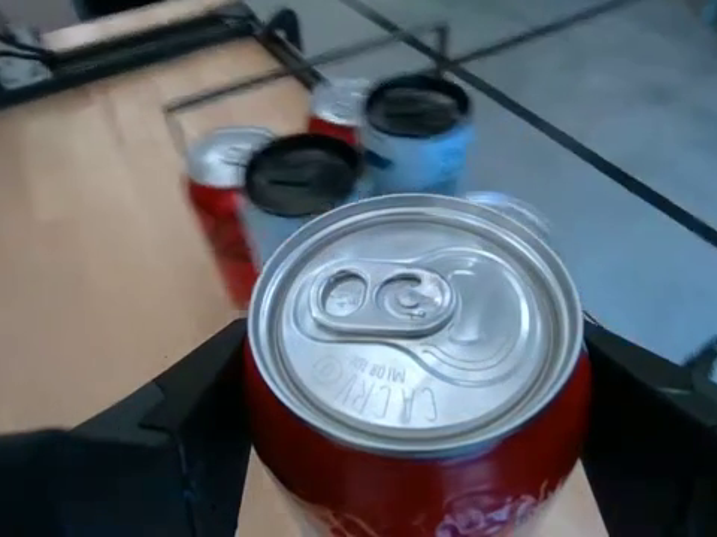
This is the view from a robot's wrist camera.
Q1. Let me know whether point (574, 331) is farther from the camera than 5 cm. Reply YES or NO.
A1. YES

